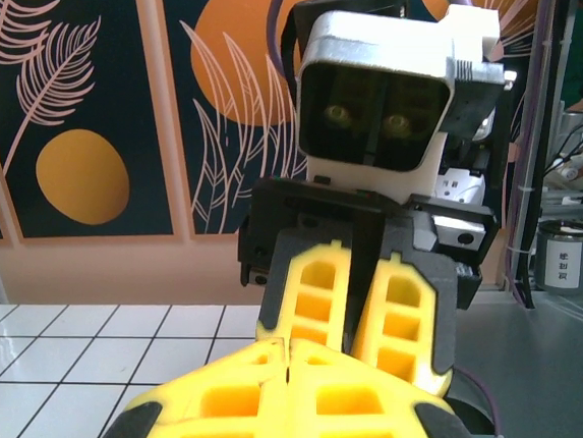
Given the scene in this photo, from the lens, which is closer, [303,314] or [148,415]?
[148,415]

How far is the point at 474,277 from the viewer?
16.4 centimetres

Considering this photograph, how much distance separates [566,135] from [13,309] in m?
0.987

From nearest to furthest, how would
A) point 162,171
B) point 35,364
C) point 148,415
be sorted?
point 148,415 → point 35,364 → point 162,171

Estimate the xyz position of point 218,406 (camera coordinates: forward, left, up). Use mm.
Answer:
(74, 14, -35)

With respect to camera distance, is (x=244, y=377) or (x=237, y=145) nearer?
(x=244, y=377)

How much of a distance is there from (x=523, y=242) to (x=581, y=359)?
193 mm

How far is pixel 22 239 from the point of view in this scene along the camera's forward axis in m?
0.774

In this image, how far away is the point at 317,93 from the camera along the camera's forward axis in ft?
0.395

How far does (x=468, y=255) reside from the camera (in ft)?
0.542

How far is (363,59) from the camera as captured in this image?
0.108 metres

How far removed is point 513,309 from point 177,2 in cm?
72.5

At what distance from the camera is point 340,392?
0.240 feet

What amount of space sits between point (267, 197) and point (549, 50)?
0.603 meters

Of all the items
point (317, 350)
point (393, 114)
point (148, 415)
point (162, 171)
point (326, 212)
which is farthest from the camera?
point (162, 171)

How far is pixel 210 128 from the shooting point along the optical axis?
2.211 ft

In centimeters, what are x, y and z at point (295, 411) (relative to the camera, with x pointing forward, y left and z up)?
(6.3, -0.1, -3.0)

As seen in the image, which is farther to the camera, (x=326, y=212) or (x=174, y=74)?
(x=174, y=74)

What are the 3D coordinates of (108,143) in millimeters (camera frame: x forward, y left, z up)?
(693, 322, 133)

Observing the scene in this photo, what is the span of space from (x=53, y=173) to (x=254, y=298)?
440 mm

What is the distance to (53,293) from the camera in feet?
2.646

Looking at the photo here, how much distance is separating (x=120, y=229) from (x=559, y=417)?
2.379 feet

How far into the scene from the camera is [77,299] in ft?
2.646
